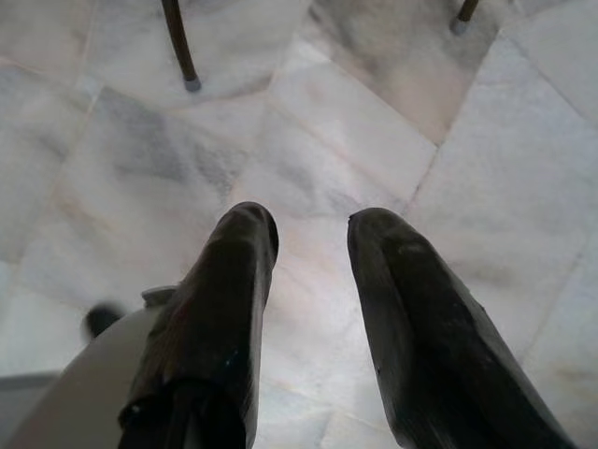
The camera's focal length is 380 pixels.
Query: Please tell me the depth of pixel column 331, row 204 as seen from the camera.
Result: The camera sees pixel column 331, row 204 at a depth of 650 mm.
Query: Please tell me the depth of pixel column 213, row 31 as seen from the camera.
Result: The camera sees pixel column 213, row 31 at a depth of 631 mm.
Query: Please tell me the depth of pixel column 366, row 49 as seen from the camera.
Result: The camera sees pixel column 366, row 49 at a depth of 647 mm.
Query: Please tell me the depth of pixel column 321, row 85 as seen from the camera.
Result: The camera sees pixel column 321, row 85 at a depth of 644 mm.
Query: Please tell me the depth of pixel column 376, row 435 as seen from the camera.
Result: The camera sees pixel column 376, row 435 at a depth of 665 mm.
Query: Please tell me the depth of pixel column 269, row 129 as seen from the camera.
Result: The camera sees pixel column 269, row 129 at a depth of 640 mm.
